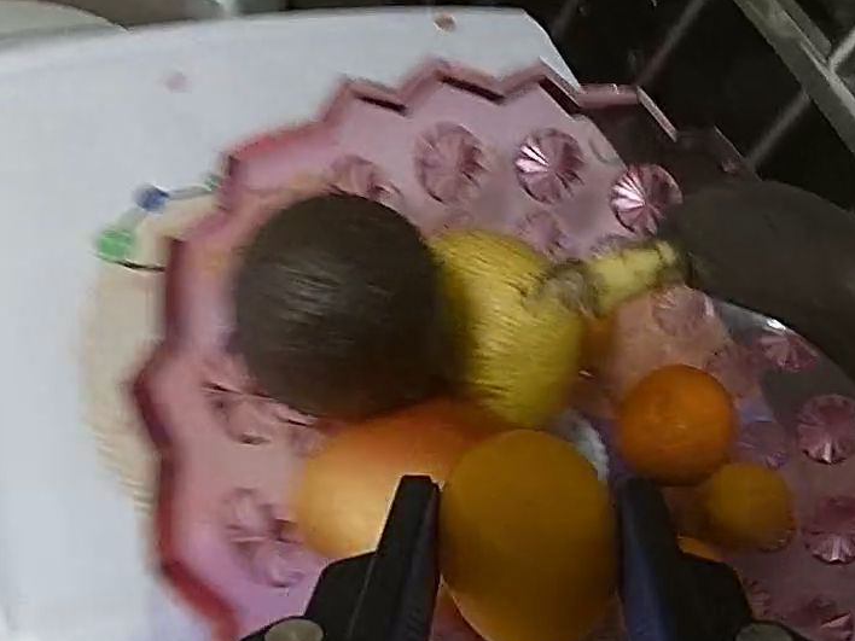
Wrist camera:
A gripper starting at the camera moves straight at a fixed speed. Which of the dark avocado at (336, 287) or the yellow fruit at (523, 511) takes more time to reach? The dark avocado.
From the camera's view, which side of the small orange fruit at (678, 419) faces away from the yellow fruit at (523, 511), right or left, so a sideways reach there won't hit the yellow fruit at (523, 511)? Right.
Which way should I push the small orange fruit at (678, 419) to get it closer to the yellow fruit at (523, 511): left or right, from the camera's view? Left.
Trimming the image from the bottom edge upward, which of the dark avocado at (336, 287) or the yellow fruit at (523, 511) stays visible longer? The dark avocado.
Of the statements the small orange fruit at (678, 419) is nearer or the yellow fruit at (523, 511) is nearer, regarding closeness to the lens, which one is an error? The small orange fruit is nearer.
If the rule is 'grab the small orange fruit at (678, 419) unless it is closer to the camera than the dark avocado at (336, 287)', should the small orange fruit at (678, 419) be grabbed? Yes.
